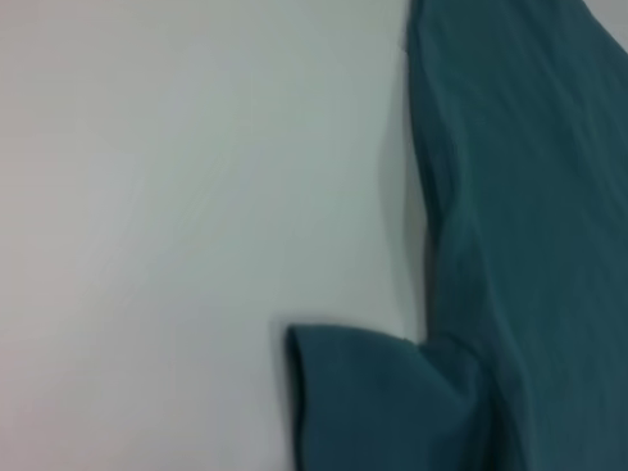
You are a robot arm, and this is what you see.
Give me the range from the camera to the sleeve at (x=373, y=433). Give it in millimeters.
about 255 millimeters
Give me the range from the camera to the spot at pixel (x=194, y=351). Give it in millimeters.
about 218 millimeters
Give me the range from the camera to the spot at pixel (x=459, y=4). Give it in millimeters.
about 455 millimeters
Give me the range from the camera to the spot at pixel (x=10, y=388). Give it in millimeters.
about 178 millimeters
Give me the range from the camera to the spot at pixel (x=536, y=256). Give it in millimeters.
about 390 millimeters
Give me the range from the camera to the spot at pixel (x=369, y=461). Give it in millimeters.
about 248 millimeters
